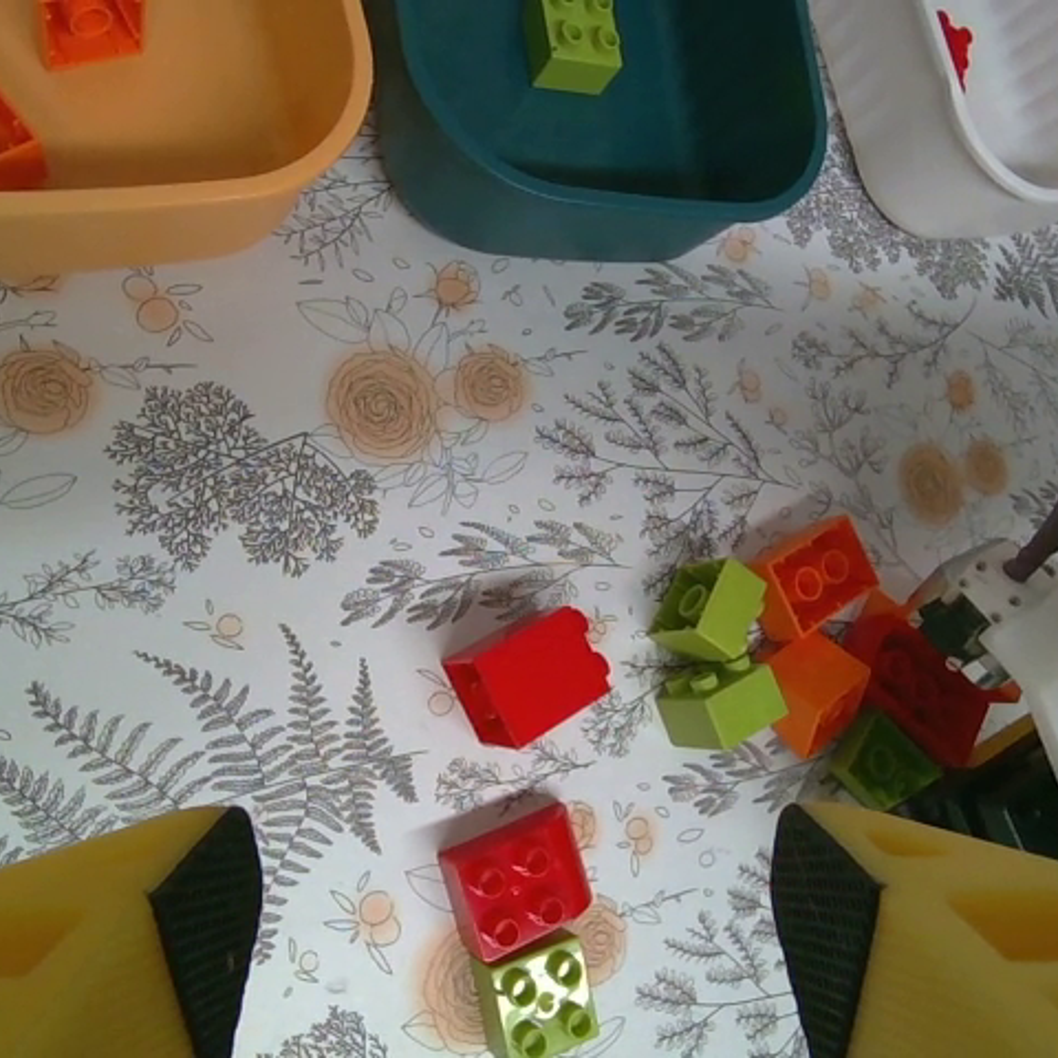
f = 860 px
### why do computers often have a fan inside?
it moves air over the hot parts so they don't overheat.

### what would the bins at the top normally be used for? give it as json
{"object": "bin", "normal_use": "holding and sorting small items"}

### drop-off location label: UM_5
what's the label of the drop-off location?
it's UM_5

### 3 cm wide hole, the lone red block seen at (527, 673) pass or not
no

### What's the distance between the lime brick seen at (536, 997) and the red brick seen at (521, 876), in cm?
3.6 cm

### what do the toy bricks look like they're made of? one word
plastic

### How far away from the viewer does the lime brick seen at (536, 997) sit, in cm?
26.2 cm

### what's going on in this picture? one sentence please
a gripper with yellow fingers is over a floral-patterned surface scattered with red, green and orange toy bricks, with a few open bins along the top.

